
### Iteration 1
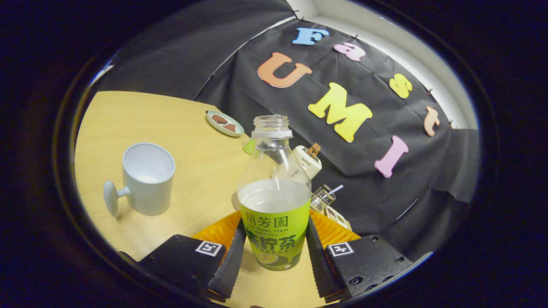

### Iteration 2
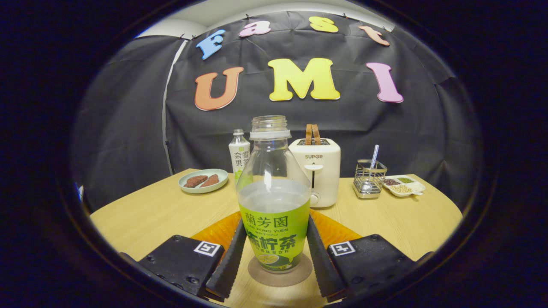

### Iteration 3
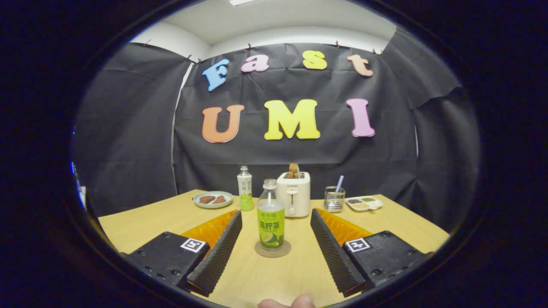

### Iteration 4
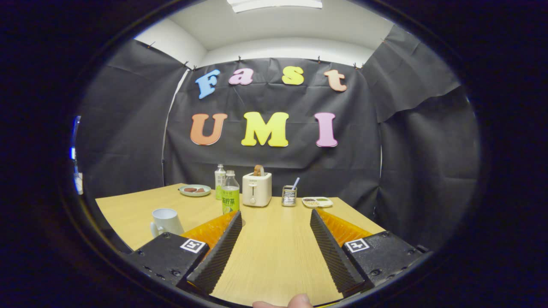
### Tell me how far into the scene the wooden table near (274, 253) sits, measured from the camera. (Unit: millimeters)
About 257 millimetres.

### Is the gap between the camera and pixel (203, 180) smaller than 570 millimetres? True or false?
False.

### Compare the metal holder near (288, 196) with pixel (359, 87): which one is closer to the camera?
The metal holder near (288, 196).

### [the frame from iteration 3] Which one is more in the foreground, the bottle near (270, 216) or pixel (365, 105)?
The bottle near (270, 216).

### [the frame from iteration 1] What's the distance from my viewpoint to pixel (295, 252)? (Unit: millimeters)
About 109 millimetres.

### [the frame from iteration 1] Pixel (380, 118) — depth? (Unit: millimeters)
About 603 millimetres.

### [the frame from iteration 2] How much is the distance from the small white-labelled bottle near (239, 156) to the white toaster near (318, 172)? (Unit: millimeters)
About 195 millimetres.

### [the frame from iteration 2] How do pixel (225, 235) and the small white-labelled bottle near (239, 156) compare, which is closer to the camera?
Pixel (225, 235).

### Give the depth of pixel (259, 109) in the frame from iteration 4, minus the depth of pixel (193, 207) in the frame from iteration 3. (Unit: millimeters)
461 millimetres.

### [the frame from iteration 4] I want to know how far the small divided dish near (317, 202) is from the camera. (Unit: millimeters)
About 614 millimetres.

